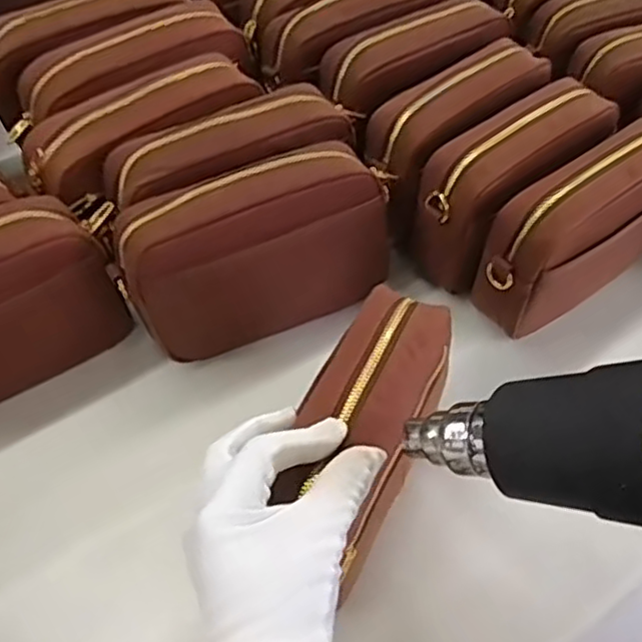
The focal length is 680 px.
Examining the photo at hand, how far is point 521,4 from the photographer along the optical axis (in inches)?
25.13

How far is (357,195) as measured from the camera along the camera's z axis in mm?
488

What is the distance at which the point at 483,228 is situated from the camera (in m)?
0.493

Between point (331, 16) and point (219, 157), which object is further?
point (331, 16)

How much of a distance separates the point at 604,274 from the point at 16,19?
0.528 m

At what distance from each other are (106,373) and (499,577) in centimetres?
33.5

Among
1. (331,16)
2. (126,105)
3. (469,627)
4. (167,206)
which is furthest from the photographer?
(331,16)

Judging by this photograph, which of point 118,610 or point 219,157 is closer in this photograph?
point 118,610

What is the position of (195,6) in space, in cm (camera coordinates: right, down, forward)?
(-10.1, -26.7, 63.7)

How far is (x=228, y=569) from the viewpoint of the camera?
0.304m

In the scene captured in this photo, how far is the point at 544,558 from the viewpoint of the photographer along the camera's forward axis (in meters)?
0.428

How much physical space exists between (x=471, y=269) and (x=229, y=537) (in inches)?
11.67

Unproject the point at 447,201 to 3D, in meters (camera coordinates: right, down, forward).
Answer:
(0.096, -0.087, 0.502)

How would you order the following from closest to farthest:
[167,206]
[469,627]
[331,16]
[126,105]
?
[469,627], [167,206], [126,105], [331,16]

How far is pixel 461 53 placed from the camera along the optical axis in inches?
22.93

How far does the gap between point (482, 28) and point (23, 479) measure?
0.505m

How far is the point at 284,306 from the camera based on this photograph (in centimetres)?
48.3

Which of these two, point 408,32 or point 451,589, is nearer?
point 451,589

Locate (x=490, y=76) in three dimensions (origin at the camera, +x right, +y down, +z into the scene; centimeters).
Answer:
(14.3, -20.0, 56.5)

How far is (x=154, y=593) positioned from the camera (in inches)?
16.87

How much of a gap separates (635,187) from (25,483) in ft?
1.546

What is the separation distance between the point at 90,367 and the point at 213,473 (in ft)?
0.828

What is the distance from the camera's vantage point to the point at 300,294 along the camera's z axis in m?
0.481
